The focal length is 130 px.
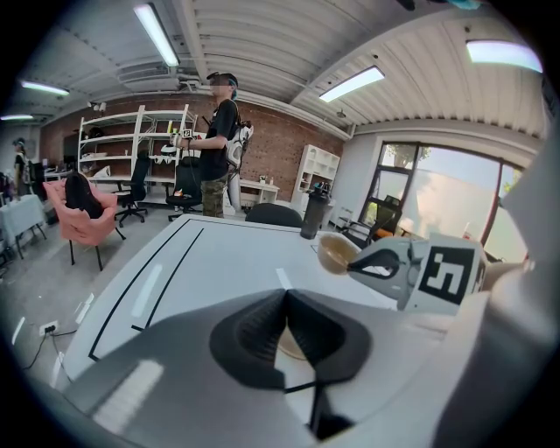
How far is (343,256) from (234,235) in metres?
0.348

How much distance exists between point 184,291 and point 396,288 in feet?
1.152

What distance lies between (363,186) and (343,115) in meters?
1.630

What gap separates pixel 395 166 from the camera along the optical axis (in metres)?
2.299

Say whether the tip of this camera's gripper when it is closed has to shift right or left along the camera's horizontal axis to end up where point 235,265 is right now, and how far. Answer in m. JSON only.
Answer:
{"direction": "left", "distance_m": 0.130}

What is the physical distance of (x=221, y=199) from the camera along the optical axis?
109.4 centimetres

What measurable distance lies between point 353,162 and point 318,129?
1266mm

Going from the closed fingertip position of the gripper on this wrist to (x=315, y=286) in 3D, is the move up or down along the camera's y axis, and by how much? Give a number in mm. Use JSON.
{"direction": "down", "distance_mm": 105}

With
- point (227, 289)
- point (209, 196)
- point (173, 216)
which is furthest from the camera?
point (173, 216)

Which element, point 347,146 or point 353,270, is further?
point 347,146

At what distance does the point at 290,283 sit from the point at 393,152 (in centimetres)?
367.0

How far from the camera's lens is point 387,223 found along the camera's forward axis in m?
1.994

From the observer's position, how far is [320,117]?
9.721ft

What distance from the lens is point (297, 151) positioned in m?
3.093

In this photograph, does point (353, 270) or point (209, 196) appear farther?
point (209, 196)

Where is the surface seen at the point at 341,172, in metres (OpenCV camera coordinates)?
(1.615, -1.427, 3.422)

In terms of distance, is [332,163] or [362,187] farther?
[332,163]

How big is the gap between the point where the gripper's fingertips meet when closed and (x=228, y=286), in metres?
0.199

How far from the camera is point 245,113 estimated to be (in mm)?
2363

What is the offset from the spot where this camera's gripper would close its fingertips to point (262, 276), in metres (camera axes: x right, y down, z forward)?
(-0.062, 0.074, 0.190)

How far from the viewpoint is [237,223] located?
1.746 ft

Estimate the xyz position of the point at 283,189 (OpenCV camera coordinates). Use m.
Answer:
(-0.040, -0.887, 3.390)

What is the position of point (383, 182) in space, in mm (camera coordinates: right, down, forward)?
(2358, -970, 2627)

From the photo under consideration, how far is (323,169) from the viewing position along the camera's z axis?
3244mm

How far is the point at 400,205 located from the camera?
2.185 metres

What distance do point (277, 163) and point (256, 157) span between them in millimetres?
534

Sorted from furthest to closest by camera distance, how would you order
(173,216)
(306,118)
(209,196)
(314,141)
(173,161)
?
(314,141) → (306,118) → (173,161) → (173,216) → (209,196)
